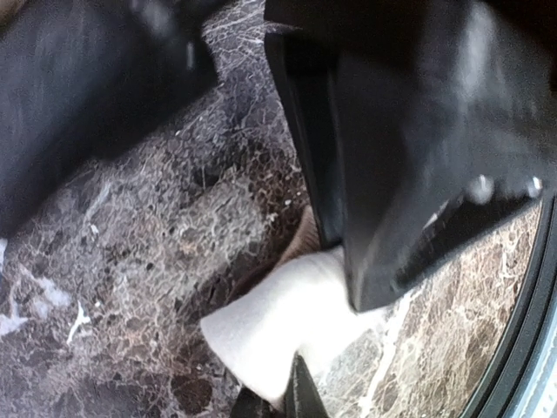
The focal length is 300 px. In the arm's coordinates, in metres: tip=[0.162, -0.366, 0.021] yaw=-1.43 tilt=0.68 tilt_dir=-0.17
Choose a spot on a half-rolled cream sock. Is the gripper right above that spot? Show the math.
Half-rolled cream sock: pixel (298, 311)
Spot straight below the gripper: (267, 355)
Error right in the picture ≈ 0.001 m
Error up in the picture ≈ 0.021 m
Picture right, in the arm's axes = (cos(yaw), sin(yaw)) = (cos(-1.43), sin(-1.43)) = (0.140, -0.990)
Picture up, in the arm's axes = (-sin(yaw), cos(yaw)) = (0.990, 0.140)
Move = error right × picture right + error up × picture up = 0.001 × (0.140, -0.990) + 0.021 × (0.990, 0.140) = (0.021, 0.002) m
Target = tip + move = (0.162, -0.366) + (0.021, 0.002) = (0.183, -0.364) m
Distance to move = √(0.021² + 0.002²) = 0.021 m
Lined up (within 0.02 m)? 0.021 ≥ 0.02, so no
